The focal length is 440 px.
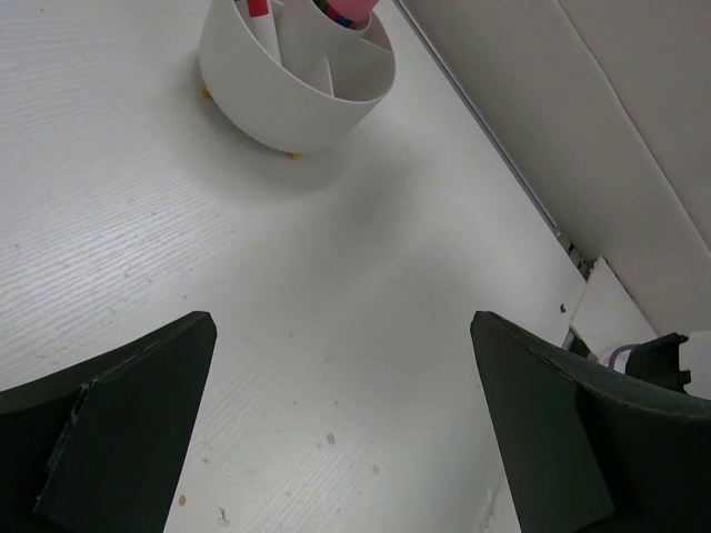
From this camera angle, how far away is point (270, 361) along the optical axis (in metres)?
0.316

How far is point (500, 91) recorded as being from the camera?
0.646 meters

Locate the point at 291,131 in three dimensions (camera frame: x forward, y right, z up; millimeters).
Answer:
(343, -53, 111)

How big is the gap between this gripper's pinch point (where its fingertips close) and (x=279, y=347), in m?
0.187

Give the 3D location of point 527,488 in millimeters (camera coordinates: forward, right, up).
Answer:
(104, 41, -52)

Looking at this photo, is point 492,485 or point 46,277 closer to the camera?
point 46,277

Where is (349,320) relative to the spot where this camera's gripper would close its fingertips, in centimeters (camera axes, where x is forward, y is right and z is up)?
(22.0, -0.2, -2.4)

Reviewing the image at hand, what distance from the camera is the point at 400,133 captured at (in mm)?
503

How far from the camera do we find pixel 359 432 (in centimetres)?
33.8

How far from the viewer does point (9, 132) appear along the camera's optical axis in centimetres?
26.9

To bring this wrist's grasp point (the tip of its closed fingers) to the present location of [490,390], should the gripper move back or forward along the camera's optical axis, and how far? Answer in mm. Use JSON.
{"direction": "back", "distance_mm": 18}

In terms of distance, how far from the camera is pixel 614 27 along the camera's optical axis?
53.0 centimetres

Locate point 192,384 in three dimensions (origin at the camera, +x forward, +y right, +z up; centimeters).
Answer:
(13.3, -5.1, -3.4)

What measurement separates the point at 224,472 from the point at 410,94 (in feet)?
1.529

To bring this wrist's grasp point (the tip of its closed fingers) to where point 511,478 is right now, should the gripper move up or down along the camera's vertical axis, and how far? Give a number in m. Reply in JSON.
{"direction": "down", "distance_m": 0.038}

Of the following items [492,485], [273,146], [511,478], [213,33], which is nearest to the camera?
[511,478]

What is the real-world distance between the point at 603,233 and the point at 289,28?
0.570 metres

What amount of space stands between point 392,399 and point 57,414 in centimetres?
31.6

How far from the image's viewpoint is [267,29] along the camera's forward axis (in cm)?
29.9

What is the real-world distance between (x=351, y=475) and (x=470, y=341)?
19.2 cm

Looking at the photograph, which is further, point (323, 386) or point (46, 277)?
point (323, 386)

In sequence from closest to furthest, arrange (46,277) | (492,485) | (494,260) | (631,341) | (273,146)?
(46,277) → (273,146) → (492,485) → (494,260) → (631,341)

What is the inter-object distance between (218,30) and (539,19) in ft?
1.515

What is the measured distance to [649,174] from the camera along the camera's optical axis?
1.939 ft

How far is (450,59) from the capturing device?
66.0cm

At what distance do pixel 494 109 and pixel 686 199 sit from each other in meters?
0.290
